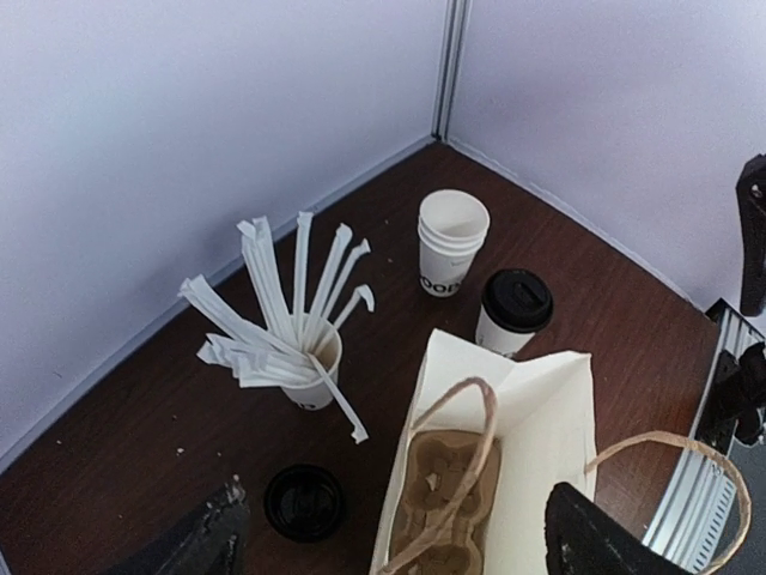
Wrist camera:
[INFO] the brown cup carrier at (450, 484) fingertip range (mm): 372
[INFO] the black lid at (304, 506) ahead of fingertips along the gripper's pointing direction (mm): 208
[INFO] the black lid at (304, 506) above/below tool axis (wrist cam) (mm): down by 288
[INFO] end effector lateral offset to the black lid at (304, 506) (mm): left by 103
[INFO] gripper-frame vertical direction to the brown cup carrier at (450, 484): down
